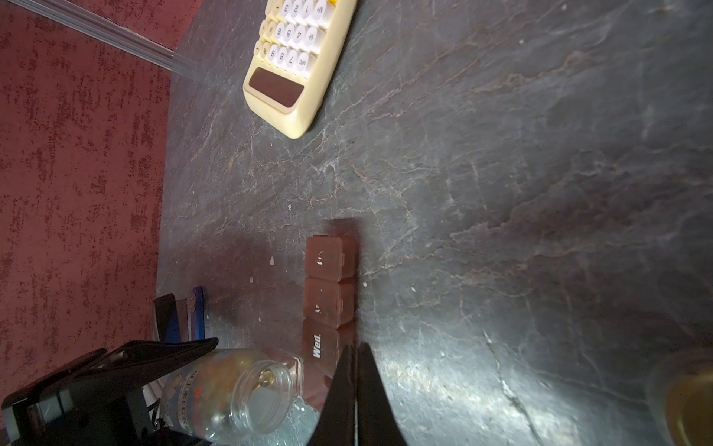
Give me the difference in range between pixel x=263, y=213 and pixel x=79, y=374, the first being farther.
1) 2.6 cm 2) 12.7 cm 3) 4.4 cm 4) 7.4 cm

2) 12.7 cm

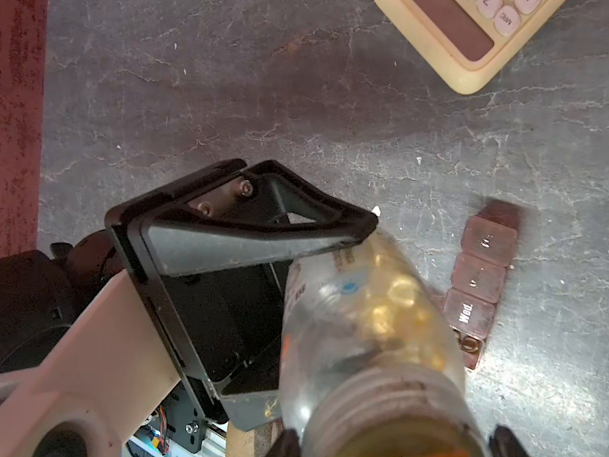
Give me the difference in range between pixel x=39, y=135 and pixel x=347, y=339, the first being farther.
1) 34.3 cm 2) 60.7 cm

2) 60.7 cm

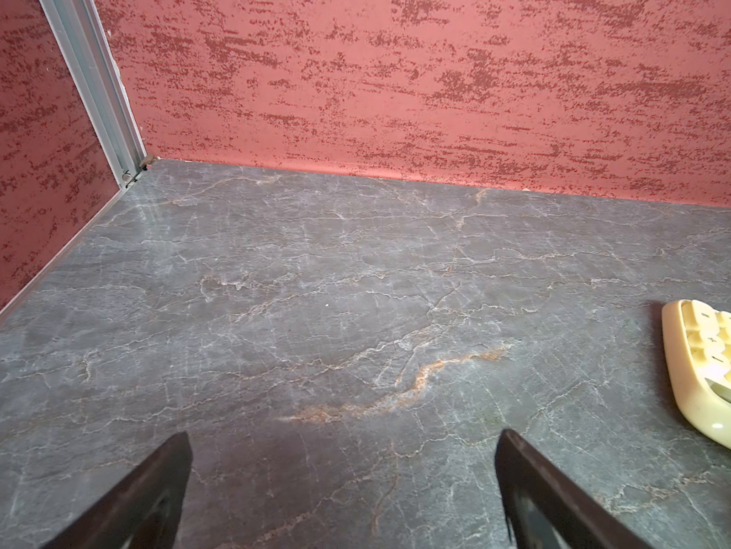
Give me the difference in range between pixel x=492, y=64 and pixel x=135, y=309, the first being farther.
1) 13.9 cm 2) 58.4 cm 3) 119.4 cm 4) 28.5 cm

1) 13.9 cm

